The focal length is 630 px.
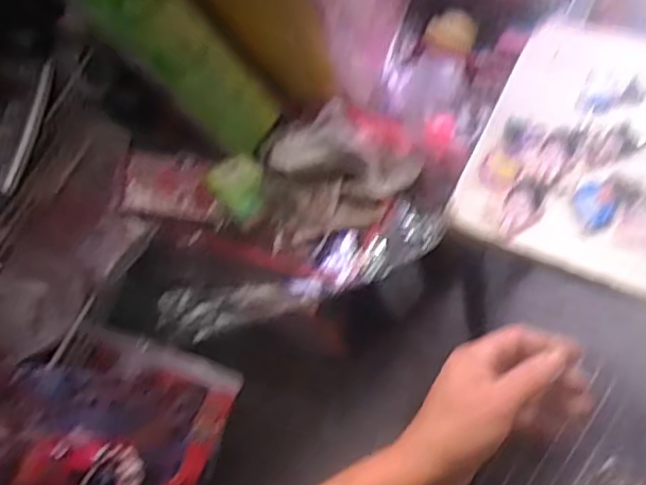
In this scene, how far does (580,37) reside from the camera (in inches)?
22.36

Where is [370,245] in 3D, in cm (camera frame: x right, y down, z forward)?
(5.2, 0.5, 65.2)

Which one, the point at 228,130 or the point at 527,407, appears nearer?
the point at 527,407

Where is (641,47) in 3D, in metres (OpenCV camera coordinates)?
(0.288, -0.177, 0.553)

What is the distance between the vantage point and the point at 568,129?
52.1 cm

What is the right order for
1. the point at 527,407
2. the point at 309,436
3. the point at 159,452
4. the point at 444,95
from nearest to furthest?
the point at 527,407, the point at 159,452, the point at 444,95, the point at 309,436

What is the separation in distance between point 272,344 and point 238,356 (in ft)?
0.155

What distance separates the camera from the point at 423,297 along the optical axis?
90.2cm

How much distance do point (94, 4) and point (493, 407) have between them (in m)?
0.488

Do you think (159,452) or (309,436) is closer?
(159,452)

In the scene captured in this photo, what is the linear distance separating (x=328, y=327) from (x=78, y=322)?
11.54 inches

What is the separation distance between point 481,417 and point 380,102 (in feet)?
1.628

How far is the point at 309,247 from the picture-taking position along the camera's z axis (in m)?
0.660

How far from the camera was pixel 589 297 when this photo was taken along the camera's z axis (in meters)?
0.892

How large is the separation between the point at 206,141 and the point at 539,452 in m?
0.479

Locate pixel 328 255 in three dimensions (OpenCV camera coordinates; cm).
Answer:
(1.0, 1.6, 65.2)

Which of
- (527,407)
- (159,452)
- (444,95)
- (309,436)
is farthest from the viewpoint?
(309,436)

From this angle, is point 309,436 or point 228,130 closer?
point 228,130

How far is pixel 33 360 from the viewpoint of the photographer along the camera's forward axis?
2.205 feet

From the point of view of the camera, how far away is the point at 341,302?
0.852 meters

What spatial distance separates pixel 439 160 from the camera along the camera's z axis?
2.056 feet

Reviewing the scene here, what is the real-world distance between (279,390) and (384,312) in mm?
177

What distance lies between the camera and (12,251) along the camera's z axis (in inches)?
25.79
